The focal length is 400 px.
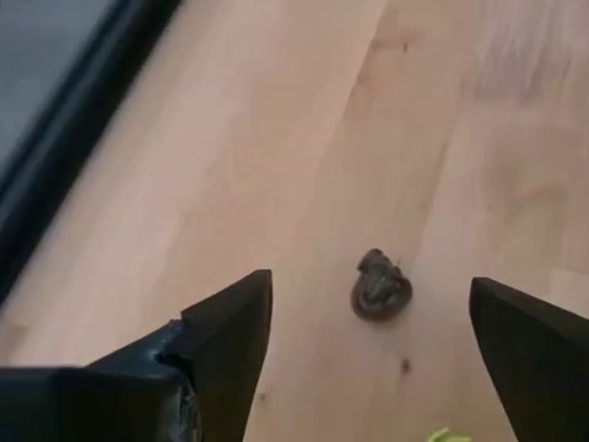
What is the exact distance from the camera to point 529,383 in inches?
2.97

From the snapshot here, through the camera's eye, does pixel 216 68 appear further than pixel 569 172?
Yes

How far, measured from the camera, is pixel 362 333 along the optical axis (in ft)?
0.46

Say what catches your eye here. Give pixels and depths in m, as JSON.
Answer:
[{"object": "black frame rail", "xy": [52, 184], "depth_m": 0.195}]

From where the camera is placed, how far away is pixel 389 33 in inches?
7.35

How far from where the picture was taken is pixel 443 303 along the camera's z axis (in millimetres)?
137

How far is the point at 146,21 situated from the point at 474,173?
0.18 meters

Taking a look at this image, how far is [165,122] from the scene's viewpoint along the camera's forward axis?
0.667 ft

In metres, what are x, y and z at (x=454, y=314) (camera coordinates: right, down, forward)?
(0.056, 0.033, 0.134)

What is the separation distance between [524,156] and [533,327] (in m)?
0.10

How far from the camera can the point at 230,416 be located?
0.245 ft

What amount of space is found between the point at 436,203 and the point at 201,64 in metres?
0.14

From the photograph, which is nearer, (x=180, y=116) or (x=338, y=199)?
(x=338, y=199)

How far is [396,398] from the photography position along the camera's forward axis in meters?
0.13

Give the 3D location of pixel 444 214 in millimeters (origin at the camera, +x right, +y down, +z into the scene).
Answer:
(58, -3, 148)

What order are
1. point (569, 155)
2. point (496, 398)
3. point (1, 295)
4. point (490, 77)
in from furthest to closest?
1. point (1, 295)
2. point (490, 77)
3. point (569, 155)
4. point (496, 398)

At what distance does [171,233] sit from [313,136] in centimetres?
7.5

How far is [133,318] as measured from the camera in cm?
16.9
